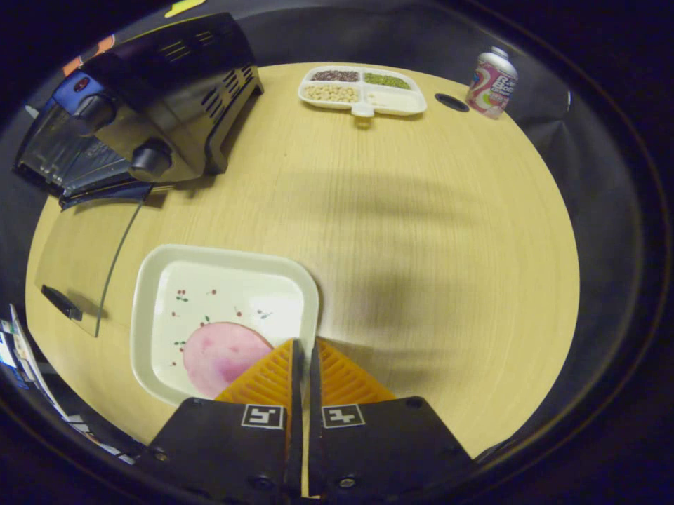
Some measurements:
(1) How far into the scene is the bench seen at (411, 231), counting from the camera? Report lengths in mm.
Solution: The bench seen at (411, 231) sits 159mm from the camera.
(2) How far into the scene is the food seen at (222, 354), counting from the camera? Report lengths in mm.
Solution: The food seen at (222, 354) sits 123mm from the camera.
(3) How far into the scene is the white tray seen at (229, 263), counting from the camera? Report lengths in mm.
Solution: The white tray seen at (229, 263) sits 145mm from the camera.
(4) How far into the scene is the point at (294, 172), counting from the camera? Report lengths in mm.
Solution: The point at (294, 172) sits 176mm from the camera.
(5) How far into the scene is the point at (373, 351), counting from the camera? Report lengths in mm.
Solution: The point at (373, 351) sits 135mm from the camera.
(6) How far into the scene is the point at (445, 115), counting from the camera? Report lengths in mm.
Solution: The point at (445, 115) sits 205mm from the camera.
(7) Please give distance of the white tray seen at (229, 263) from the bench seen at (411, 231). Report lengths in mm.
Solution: Measured point to point, the white tray seen at (229, 263) and the bench seen at (411, 231) are 135mm apart.
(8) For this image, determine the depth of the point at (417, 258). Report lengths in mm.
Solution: The distance from the camera to the point at (417, 258) is 153mm.
